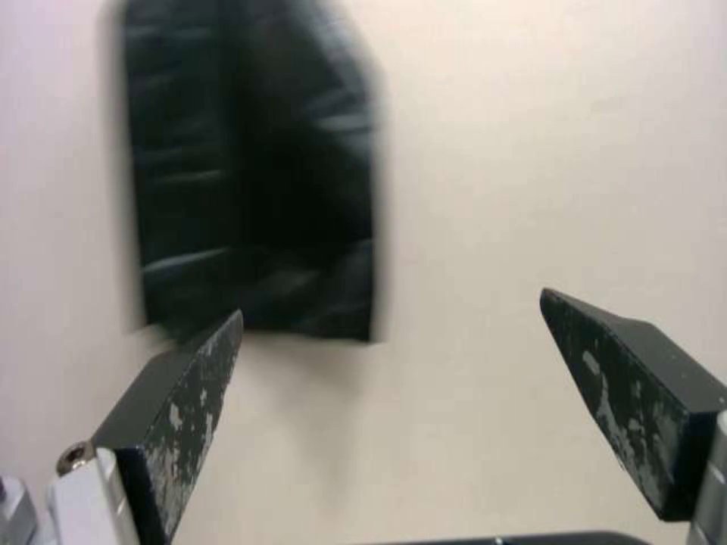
From the viewpoint of this photo, point (x=678, y=239) is 0.47 metres away.
In terms of distance to the camera, between point (x=33, y=432) and point (x=656, y=172) the larger belongs to point (x=33, y=432).
Point (x=716, y=316) appears at a camera distance of 0.48 metres.
Straight-line distance, point (x=457, y=251) to point (x=656, y=172): 0.26 metres.
The camera sees point (x=75, y=180) at a depth of 0.48 metres.
The range from the camera to point (x=678, y=241) is 0.47 metres.
